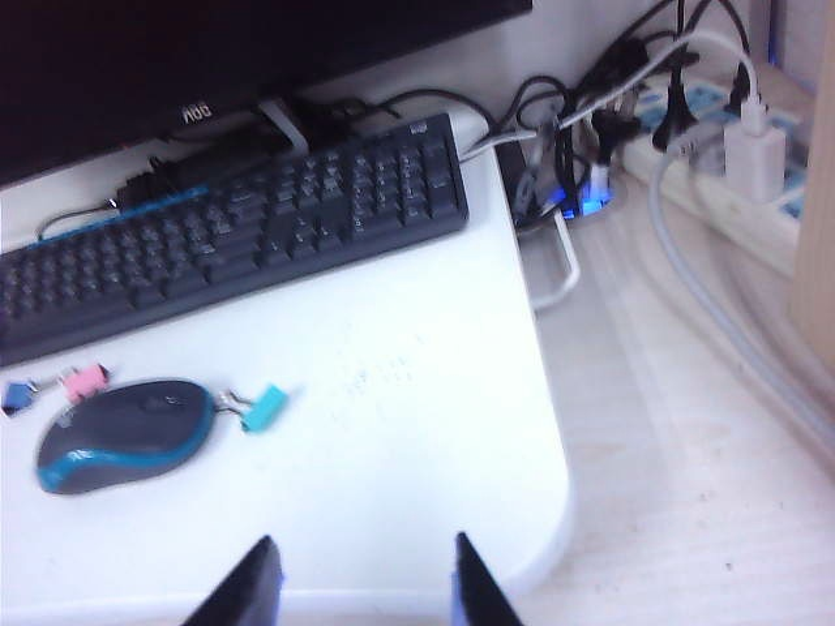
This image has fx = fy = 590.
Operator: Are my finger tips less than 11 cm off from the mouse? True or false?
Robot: False
